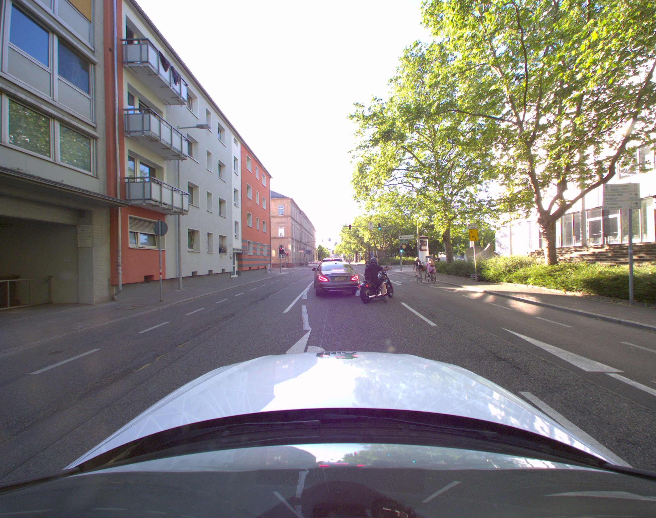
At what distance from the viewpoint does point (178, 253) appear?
1338 cm

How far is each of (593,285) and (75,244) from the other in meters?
18.5

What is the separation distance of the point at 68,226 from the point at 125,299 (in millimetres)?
3225

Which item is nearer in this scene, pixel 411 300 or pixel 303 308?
pixel 303 308

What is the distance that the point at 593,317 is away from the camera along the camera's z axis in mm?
6298

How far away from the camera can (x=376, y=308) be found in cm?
759

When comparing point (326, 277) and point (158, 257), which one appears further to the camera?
point (158, 257)

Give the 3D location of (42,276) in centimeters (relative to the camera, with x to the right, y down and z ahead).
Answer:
(-1045, 63, 929)

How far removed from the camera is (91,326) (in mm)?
6561

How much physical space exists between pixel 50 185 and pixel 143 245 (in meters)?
4.97

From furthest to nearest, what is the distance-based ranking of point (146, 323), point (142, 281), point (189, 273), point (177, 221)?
point (189, 273), point (177, 221), point (142, 281), point (146, 323)

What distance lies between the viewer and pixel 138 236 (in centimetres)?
1123

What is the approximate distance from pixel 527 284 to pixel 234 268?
808 inches

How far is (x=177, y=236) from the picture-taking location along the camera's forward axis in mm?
13417

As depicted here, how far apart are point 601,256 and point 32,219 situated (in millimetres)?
26498

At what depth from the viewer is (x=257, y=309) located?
8070 millimetres

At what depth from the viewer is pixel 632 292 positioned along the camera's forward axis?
7224mm

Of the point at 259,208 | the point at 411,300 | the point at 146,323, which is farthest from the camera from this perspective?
the point at 259,208

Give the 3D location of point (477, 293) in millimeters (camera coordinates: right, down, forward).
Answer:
(6579, 1489, 10734)

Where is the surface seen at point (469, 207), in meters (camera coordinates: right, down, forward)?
(13.22, -4.72, 22.80)

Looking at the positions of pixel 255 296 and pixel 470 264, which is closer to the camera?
pixel 255 296

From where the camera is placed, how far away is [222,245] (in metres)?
19.1

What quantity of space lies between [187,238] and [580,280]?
18.0m
